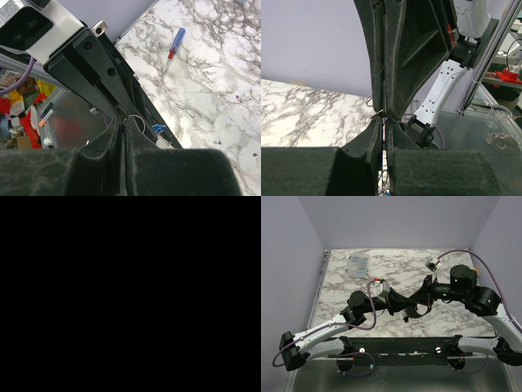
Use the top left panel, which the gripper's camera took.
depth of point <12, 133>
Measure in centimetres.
Depth: 204.8 cm.
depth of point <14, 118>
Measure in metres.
Roughly 2.012 m from the viewpoint.
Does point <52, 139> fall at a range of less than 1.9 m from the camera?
yes
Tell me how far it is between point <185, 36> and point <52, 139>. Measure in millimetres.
Best guess: 785 mm.
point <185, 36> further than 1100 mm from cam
no
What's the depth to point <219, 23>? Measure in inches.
Depth: 20.5 in.
